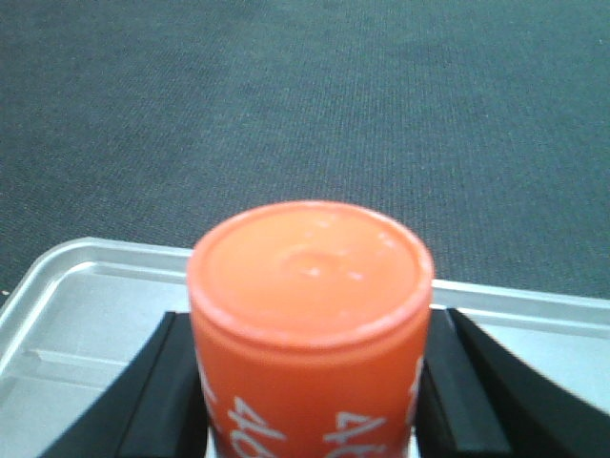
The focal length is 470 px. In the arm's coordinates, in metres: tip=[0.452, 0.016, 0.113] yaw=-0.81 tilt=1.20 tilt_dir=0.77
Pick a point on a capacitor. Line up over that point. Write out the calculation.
Capacitor: pixel (310, 287)
Where the gripper would land: (306, 330)
Error right in the image ≈ -0.001 m
Error up in the image ≈ -0.020 m (measured parallel to the ground, though from here the point appears above the landing spot)
Image right, in the arm's axes = (cos(yaw), sin(yaw)) = (cos(-0.81), sin(-0.81)) = (0.689, -0.724)
Image up, in the arm's axes = (-sin(yaw), cos(yaw)) = (0.724, 0.689)
Move = error right × image right + error up × image up = -0.001 × (0.689, -0.724) + (-0.020) × (0.724, 0.689) = (-0.015, -0.013) m
Goal = tip + move = (0.452, 0.016) + (-0.015, -0.013) = (0.437, 0.003) m
Distance to move = √((-0.015)² + (-0.013)²) = 0.01985 m
Lined up before the move (within 0.02 m)? 0.01985 < 0.02, so yes
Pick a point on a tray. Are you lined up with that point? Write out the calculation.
Tray: pixel (87, 305)
Where the gripper would land: (306, 330)
Error right in the image ≈ -0.079 m
Error up in the image ≈ 0.036 m
Image right, in the arm's axes = (cos(yaw), sin(yaw)) = (cos(-0.81), sin(-0.81)) = (0.689, -0.724)
Image up, in the arm's axes = (-sin(yaw), cos(yaw)) = (0.724, 0.689)
Move = error right × image right + error up × image up = -0.079 × (0.689, -0.724) + 0.036 × (0.724, 0.689) = (-0.028, 0.082) m
Goal = tip + move = (0.452, 0.016) + (-0.028, 0.082) = (0.424, 0.098) m
Distance to move = √((-0.028)² + 0.082²) = 0.087 m
Lined up (within 0.02 m)? 0.087 ≥ 0.02, so no
